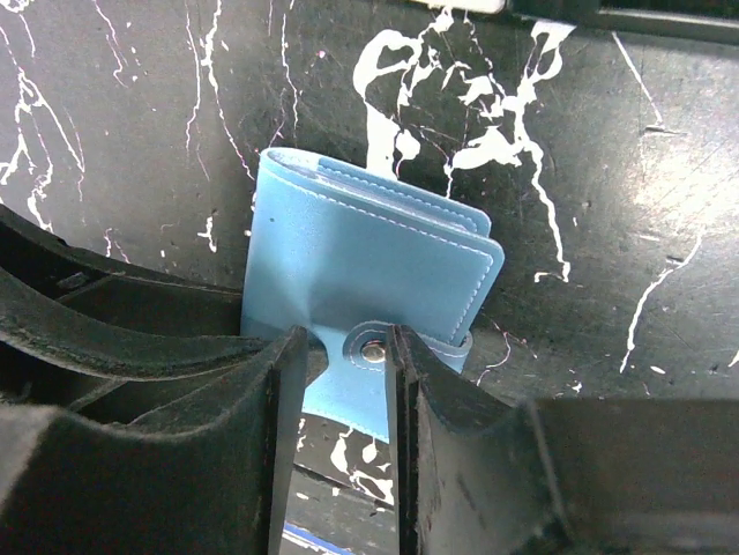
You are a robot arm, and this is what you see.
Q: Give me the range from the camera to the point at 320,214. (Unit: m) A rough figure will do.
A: 0.13 m
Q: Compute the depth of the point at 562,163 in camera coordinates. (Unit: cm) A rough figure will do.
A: 12 cm
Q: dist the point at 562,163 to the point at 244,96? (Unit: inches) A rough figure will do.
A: 4 in
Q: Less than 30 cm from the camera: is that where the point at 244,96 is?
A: Yes
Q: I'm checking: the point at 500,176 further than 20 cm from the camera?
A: No
